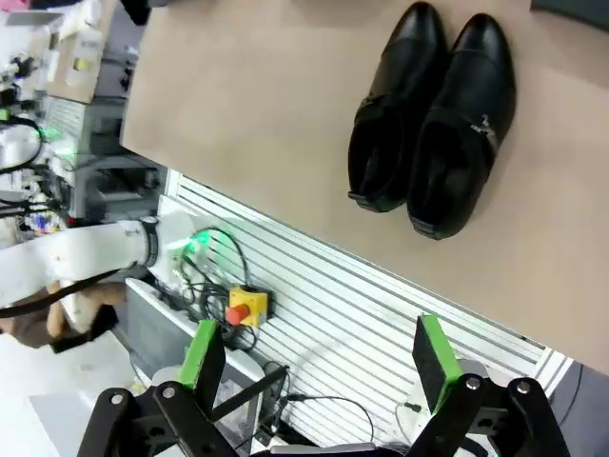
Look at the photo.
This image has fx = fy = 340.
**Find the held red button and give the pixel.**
I can't answer that: there isn't a held red button in the photo.

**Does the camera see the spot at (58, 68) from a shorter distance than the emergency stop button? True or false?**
False.

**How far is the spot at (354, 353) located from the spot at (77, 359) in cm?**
approx 296.2cm

